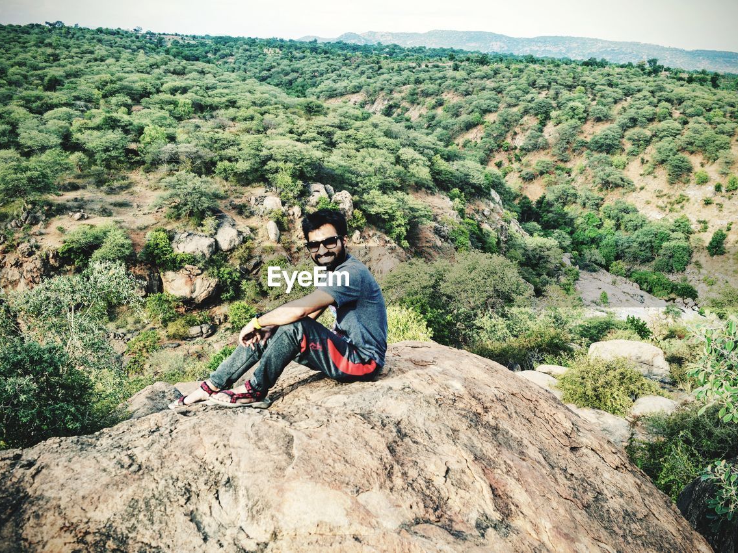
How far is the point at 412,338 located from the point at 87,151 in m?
25.6

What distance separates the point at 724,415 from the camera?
3.16 metres

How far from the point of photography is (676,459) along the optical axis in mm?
6834

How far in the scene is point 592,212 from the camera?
1775 inches

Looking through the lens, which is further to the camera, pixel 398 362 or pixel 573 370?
pixel 573 370

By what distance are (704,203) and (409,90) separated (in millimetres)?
45671

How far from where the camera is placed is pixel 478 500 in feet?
7.98

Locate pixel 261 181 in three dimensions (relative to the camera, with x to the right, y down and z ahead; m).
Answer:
(-7.25, -6.38, 25.40)

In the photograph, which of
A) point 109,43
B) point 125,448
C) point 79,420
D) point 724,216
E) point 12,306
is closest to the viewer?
point 125,448

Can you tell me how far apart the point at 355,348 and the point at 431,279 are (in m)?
15.6

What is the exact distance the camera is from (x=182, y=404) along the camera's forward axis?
306cm

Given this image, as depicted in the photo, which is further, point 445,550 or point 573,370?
point 573,370

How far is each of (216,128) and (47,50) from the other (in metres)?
31.7

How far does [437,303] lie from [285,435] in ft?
53.6

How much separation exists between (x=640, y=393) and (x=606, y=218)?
40394 millimetres

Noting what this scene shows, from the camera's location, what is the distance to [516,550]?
2168mm

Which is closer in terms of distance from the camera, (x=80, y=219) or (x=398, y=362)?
(x=398, y=362)

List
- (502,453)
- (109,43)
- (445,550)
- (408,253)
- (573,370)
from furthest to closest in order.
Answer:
(109,43)
(408,253)
(573,370)
(502,453)
(445,550)

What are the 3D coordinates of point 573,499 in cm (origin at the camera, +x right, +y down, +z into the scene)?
(150, 163, 275)

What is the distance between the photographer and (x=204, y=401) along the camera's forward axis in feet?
10.1

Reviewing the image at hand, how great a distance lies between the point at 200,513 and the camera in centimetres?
207

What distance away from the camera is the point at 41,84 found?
110 ft

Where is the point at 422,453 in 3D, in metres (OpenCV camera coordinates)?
(0.37, 1.24, 2.62)
